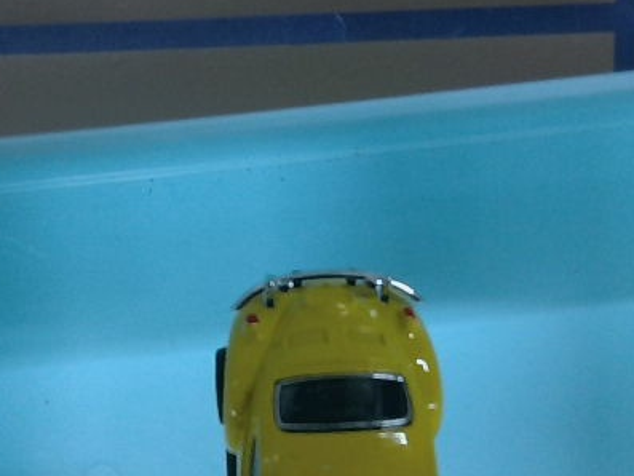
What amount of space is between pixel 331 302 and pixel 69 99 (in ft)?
0.496

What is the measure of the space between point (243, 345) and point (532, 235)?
0.153 metres

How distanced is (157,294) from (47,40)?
0.096m

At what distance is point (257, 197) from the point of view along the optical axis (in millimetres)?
265

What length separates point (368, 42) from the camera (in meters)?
0.267

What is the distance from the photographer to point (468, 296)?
0.276 m

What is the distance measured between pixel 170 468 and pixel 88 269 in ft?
0.268

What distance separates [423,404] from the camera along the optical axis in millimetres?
146

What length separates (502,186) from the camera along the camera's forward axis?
272mm

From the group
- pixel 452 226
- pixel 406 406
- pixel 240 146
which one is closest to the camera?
pixel 406 406

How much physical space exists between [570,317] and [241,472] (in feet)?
0.560

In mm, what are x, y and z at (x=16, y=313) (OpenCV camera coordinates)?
(-109, 27, 263)

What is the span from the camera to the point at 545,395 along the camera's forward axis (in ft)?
0.931

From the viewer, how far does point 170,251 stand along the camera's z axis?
0.869ft

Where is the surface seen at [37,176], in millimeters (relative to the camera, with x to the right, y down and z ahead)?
(-96, -21, 252)

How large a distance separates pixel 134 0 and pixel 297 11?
0.057m

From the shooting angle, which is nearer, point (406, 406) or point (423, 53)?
point (406, 406)

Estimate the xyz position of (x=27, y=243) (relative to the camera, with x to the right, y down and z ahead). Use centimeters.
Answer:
(-10.3, 0.2, 26.1)

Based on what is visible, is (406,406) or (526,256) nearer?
(406,406)

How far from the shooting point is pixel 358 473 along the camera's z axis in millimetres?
139

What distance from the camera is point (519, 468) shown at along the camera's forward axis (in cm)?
28.6

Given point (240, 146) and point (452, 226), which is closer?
point (240, 146)

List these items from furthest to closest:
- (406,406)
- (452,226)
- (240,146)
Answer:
(452,226) → (240,146) → (406,406)
